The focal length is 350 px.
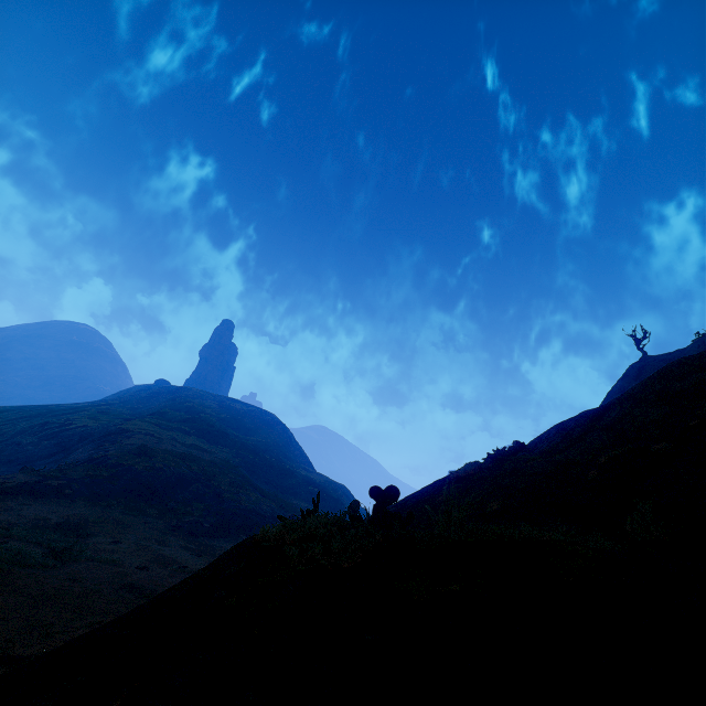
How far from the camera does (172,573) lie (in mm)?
13703

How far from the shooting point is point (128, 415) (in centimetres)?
6144

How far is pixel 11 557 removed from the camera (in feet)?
34.9

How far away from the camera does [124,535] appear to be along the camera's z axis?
64.3 ft

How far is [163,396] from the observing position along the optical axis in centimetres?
7438

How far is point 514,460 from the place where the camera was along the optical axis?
29.1 ft

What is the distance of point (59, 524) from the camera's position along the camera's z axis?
691 inches

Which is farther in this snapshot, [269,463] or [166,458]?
[269,463]

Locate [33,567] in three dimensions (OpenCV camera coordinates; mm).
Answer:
(-9577, 6434, 10586)

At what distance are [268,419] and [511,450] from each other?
74.6 m

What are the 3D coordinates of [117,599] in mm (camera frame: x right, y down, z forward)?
(-6198, 6488, 9289)

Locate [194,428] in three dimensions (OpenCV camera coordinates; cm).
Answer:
(-2560, 1222, 5709)

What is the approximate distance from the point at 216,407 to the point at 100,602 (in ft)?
224

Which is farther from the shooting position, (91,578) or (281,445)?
(281,445)

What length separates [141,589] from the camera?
34.7 feet

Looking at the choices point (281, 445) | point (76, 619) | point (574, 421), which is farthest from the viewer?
point (281, 445)

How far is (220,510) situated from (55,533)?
1554cm

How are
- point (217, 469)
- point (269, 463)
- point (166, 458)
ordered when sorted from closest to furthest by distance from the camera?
point (166, 458)
point (217, 469)
point (269, 463)

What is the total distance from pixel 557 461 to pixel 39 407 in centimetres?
8170

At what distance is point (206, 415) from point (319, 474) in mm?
23875

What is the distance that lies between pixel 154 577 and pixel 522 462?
42.2ft

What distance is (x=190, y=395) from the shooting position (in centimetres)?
7594

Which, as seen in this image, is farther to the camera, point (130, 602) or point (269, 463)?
point (269, 463)
